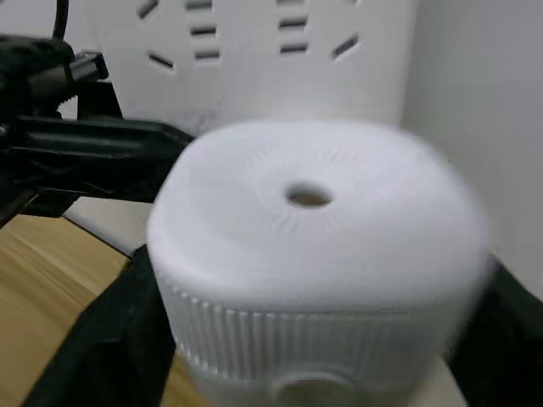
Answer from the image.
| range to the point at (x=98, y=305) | 6.1 cm |
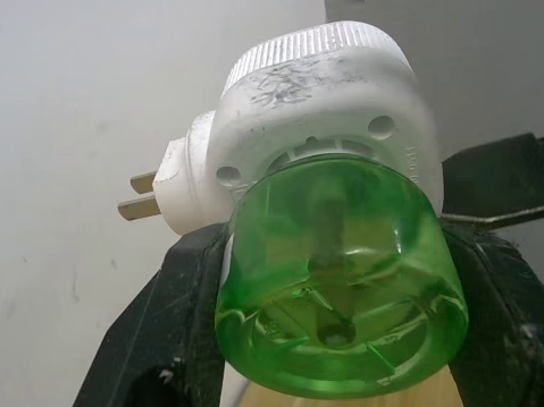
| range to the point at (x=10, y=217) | 20.2 cm |
